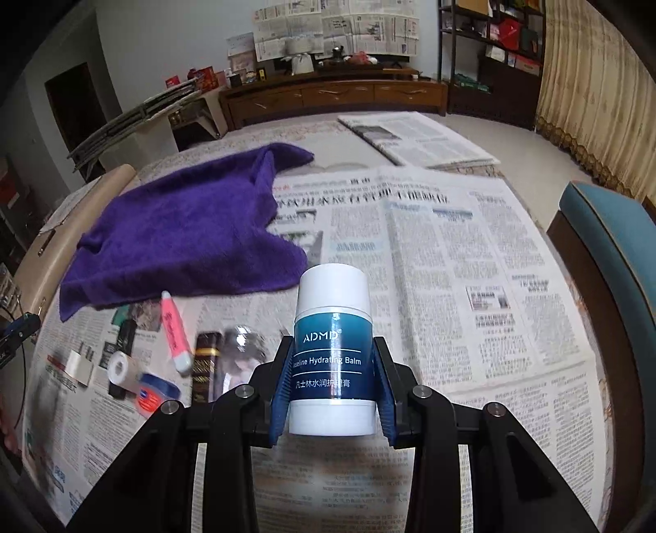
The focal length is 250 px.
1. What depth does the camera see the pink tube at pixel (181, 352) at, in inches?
6.5 in
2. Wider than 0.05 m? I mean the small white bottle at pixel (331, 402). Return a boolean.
false
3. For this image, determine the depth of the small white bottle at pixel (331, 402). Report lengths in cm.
8.0 cm
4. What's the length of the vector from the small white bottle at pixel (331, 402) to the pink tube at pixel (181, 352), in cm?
14.6 cm
